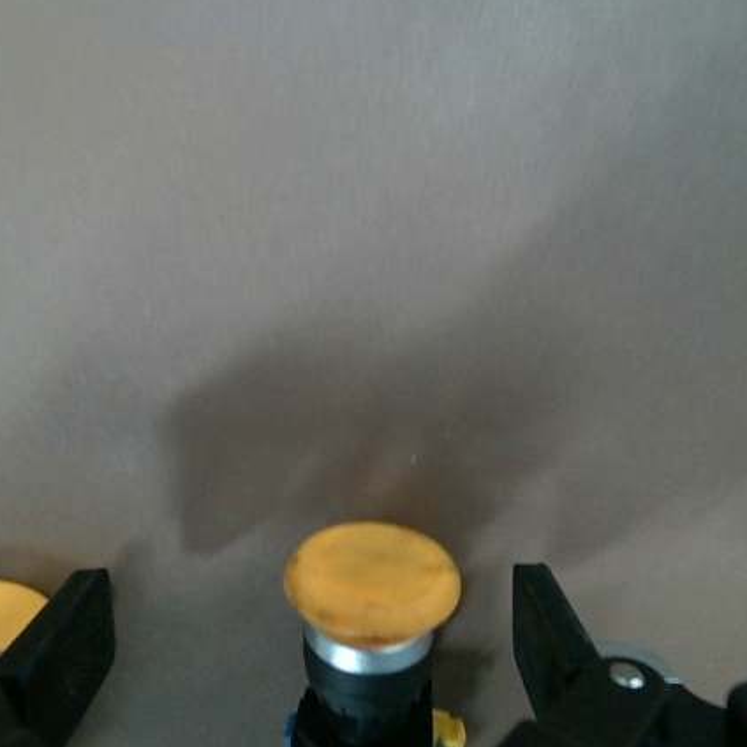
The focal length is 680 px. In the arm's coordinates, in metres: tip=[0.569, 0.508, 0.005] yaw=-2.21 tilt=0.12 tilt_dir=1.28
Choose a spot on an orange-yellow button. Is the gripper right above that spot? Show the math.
Orange-yellow button: pixel (372, 589)
Where the gripper would land: (313, 578)
Error right in the image ≈ 0.016 m
Error up in the image ≈ 0.011 m
Image right, in the arm's axes = (cos(yaw), sin(yaw)) = (cos(-2.21), sin(-2.21)) = (-0.597, -0.803)
Image up, in the arm's axes = (-sin(yaw), cos(yaw)) = (0.803, -0.597)
Move = error right × image right + error up × image up = 0.016 × (-0.597, -0.803) + 0.011 × (0.803, -0.597) = (-0.001, -0.019) m
New position = tip + move = (0.569, 0.508) + (-0.001, -0.019) = (0.568, 0.489) m
Distance to move = √((-0.001)² + (-0.019)²) = 0.019 m
Lined up (within 0.02 m)? 0.019 < 0.02, so yes
